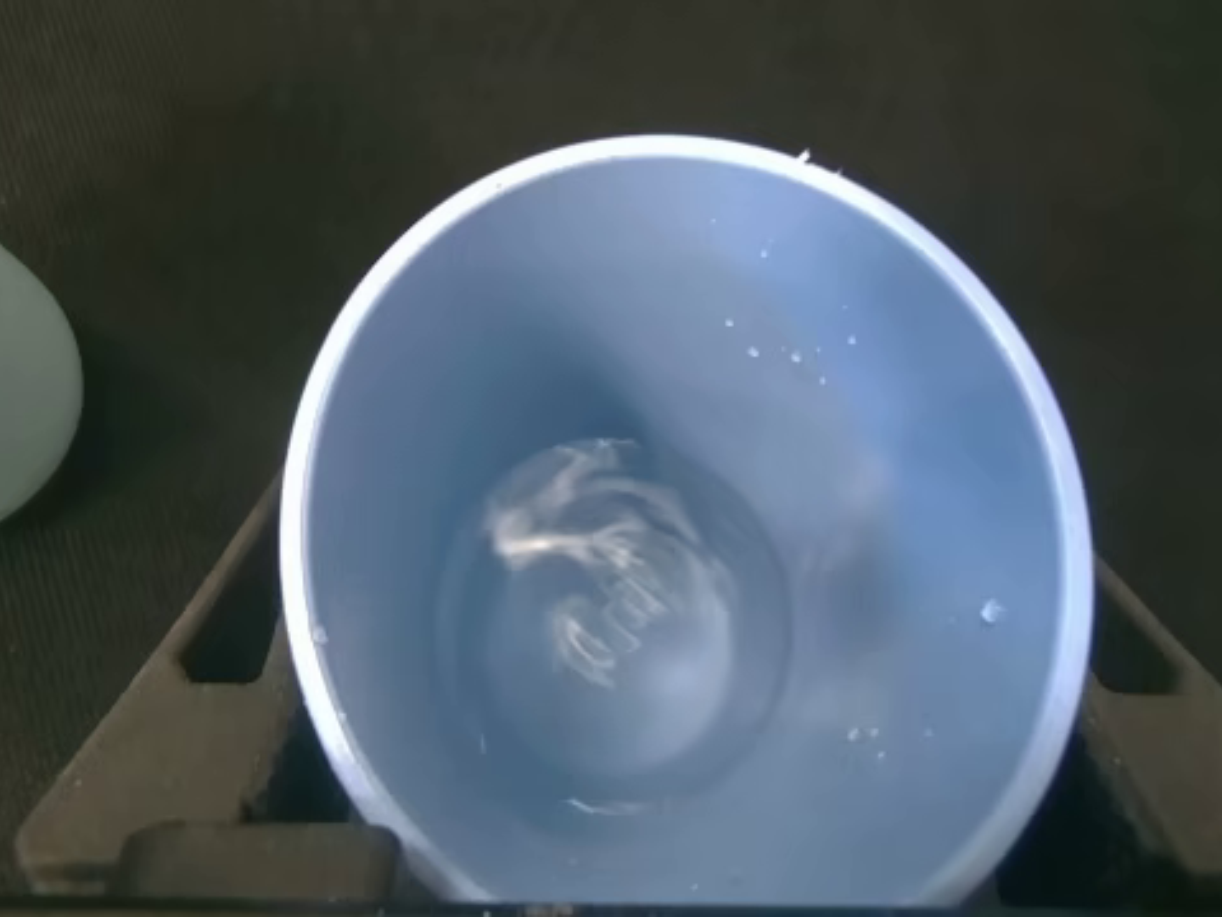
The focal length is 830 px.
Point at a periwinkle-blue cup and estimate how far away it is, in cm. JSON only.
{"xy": [897, 383], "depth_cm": 9.6}
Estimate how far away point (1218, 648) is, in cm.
19.2
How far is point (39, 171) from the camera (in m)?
0.192
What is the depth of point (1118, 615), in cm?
8.5
